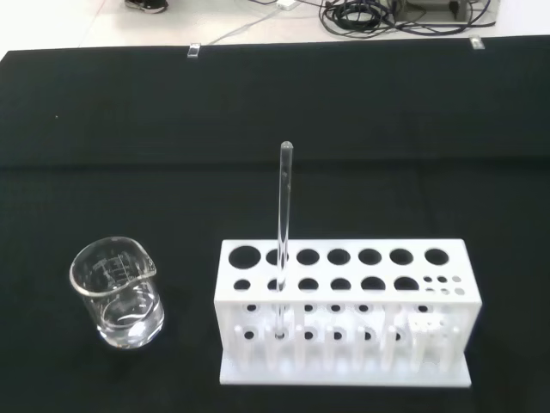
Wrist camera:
The real-world length of the white test tube rack comes to approximately 227 millimeters.
For the white test tube rack, the width is 134 millimeters.
The white test tube rack is at a depth of 452 millimeters.
